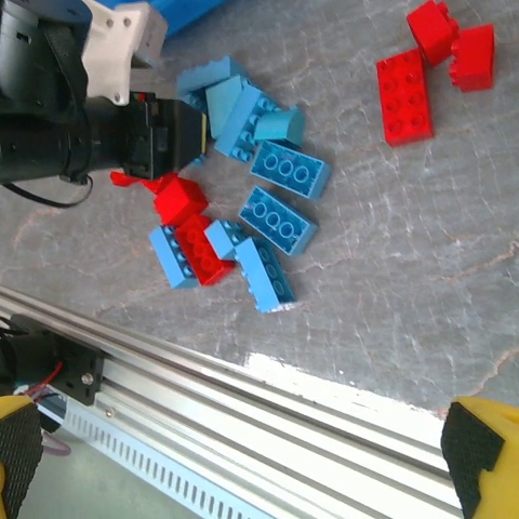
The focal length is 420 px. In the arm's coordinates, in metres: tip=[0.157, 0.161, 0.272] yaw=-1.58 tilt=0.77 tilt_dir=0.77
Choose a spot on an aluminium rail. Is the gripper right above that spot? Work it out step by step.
Aluminium rail: at (245, 401)
Spot straight below the gripper: (442, 323)
Error right in the picture: about -0.171 m
Error up in the picture: about -0.082 m
Picture right, in the arm's axes = (cos(yaw), sin(yaw)) = (cos(-1.58), sin(-1.58)) = (-0.009, -1.000)
Picture up, in the arm's axes = (-sin(yaw), cos(yaw)) = (1.000, -0.009)
Move = error right * picture right + error up * picture up = -0.171 * (-0.009, -1.000) + (-0.082) * (1.000, -0.009) = (-0.080, 0.172) m
New position = tip + move = (0.157, 0.161) + (-0.080, 0.172) = (0.077, 0.333) m
Length of the move = sqrt((-0.080)^2 + 0.172^2) = 0.190 m
Lined up (within 0.02 m)? 0.190 >= 0.02, so no
